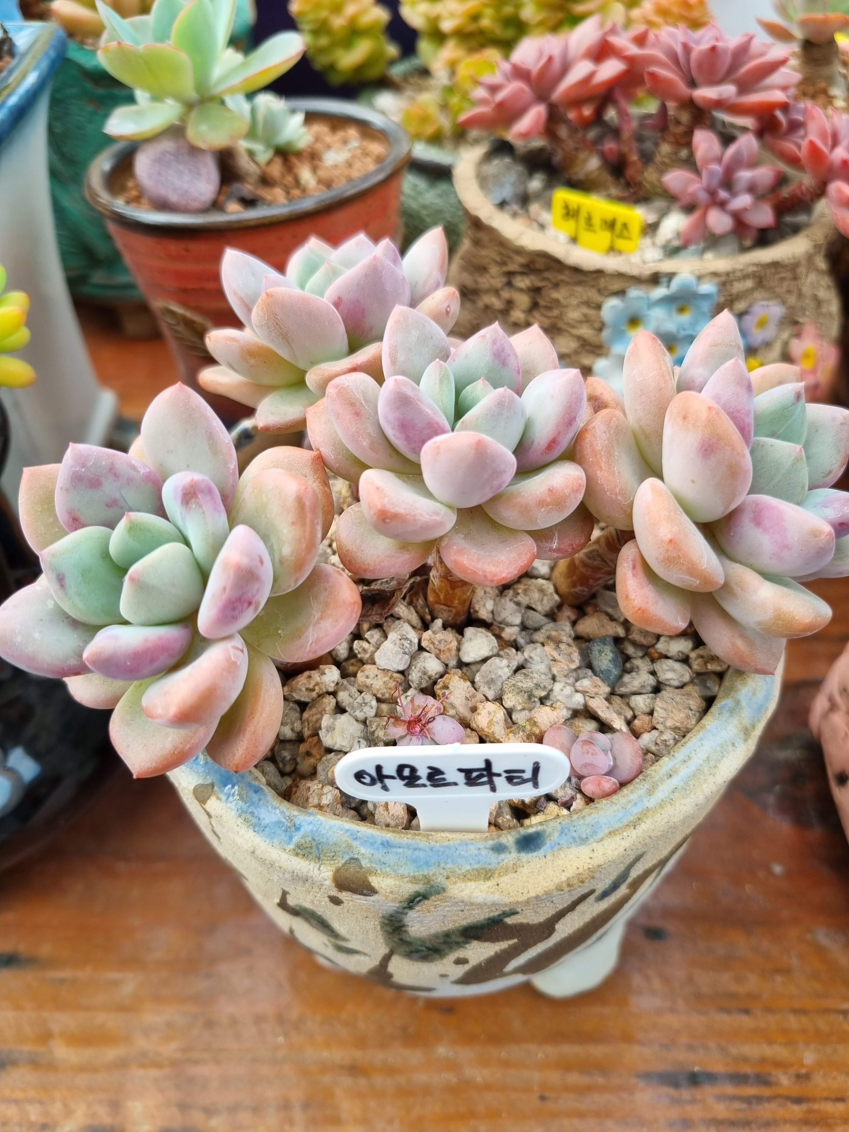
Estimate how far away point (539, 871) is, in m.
0.17
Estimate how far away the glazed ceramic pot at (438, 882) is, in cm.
22.8
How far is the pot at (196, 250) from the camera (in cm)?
39.5
